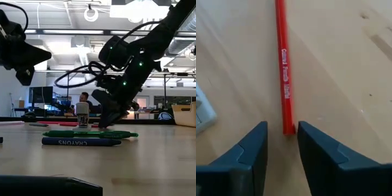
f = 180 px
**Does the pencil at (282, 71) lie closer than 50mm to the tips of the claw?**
yes

